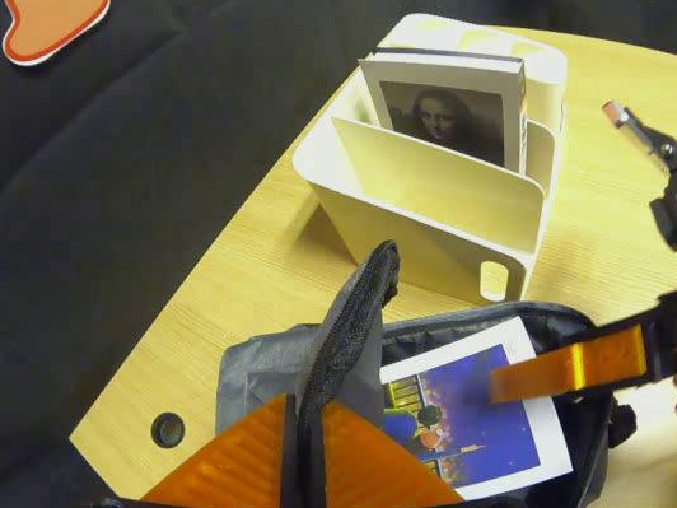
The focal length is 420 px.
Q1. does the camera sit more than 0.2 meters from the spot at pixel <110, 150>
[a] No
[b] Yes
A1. [b] Yes

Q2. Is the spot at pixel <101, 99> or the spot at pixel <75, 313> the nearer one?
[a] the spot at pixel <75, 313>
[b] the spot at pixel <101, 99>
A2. [b] the spot at pixel <101, 99>

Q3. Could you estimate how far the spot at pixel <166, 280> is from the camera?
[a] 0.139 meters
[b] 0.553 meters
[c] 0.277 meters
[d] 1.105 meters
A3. [b] 0.553 meters

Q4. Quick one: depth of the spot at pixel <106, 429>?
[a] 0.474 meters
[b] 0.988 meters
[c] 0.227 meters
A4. [a] 0.474 meters

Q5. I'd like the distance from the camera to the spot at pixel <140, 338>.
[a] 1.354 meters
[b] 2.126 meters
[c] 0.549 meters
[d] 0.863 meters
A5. [c] 0.549 meters

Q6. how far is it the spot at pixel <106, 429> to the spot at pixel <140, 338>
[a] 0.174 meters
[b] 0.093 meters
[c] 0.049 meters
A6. [a] 0.174 meters

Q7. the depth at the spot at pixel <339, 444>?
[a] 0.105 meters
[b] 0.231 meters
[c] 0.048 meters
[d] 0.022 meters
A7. [a] 0.105 meters

